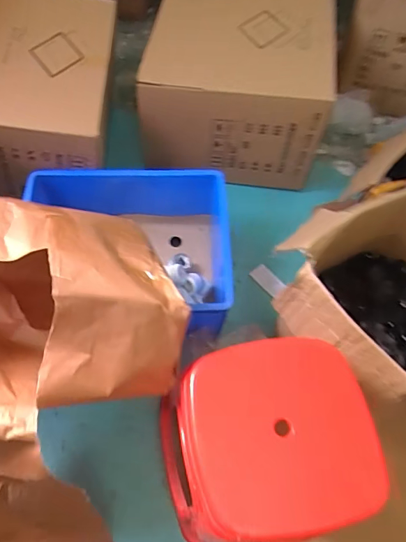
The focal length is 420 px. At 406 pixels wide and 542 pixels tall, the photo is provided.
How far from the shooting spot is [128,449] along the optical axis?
1022mm

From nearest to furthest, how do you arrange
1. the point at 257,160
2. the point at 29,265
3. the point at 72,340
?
the point at 72,340, the point at 29,265, the point at 257,160

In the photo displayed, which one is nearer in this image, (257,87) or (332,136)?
(257,87)

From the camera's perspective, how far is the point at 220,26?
1.211 m

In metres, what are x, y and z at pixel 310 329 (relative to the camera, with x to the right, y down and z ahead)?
(0.207, 0.113, 0.841)

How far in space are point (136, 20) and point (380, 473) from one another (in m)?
1.956

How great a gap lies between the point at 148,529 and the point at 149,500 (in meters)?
0.058

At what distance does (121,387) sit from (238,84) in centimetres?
102.5

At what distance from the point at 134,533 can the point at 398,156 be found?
3.614 feet

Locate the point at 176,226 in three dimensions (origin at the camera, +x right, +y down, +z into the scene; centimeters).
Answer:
(-8.7, -13.8, 128.4)

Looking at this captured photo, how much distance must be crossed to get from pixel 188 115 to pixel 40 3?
0.547 metres

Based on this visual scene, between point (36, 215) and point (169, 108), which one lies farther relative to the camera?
point (169, 108)

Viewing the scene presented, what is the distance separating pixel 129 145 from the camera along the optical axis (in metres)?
1.367

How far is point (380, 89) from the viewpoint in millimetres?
1442

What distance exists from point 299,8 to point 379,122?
1.686ft

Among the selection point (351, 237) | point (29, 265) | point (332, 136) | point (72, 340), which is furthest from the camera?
point (332, 136)

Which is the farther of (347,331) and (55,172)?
(55,172)

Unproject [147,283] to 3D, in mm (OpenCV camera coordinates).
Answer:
(-94, 21, 689)

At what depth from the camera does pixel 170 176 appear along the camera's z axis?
112.3 centimetres

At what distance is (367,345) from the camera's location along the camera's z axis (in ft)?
2.466

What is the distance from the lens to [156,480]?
0.991 meters

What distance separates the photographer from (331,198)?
4.526 feet

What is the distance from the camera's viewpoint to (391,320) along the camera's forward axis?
1024 mm
